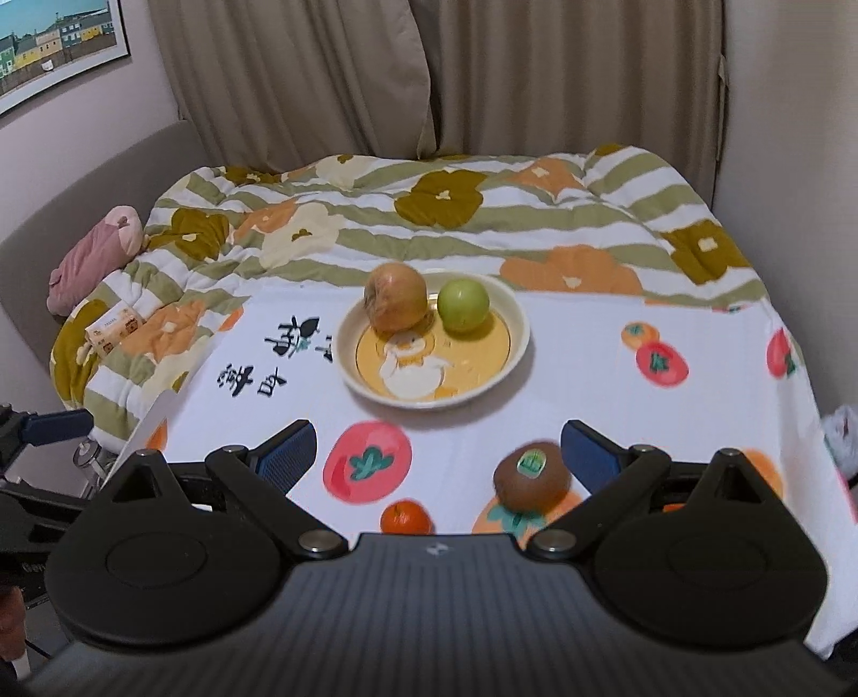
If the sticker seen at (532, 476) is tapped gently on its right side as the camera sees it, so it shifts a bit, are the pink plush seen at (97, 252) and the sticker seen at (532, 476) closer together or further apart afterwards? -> Closer together.
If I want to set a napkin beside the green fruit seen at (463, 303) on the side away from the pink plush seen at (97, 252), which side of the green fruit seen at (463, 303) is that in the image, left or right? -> Right.
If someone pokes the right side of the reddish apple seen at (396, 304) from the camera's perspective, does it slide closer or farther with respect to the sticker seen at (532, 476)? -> Farther.
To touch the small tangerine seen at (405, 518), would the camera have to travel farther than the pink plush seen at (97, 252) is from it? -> No.
